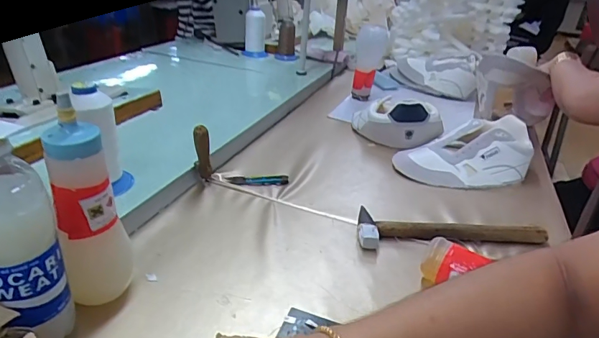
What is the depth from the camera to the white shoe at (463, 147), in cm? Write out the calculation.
Edges: (391, 163), (533, 148)
True size parallel to the image plane ≈ 25.1 cm
Size in the image = sqrt((533 - 391)^2 + (163 - 148)^2) = 143 px
Focal length ≈ 420 px
Depth = focal length * true size / size in the image = 420 * 25.1 / 143 = 73.7 cm
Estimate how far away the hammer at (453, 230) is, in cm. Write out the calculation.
Edges: (357, 220), (545, 243)
True size parallel to the image plane ≈ 25.6 cm
Size in the image = sqrt((545 - 357)^2 + (243 - 220)^2) = 189 px
Depth = focal length * true size / size in the image = 420 * 25.6 / 189 = 56.9 cm
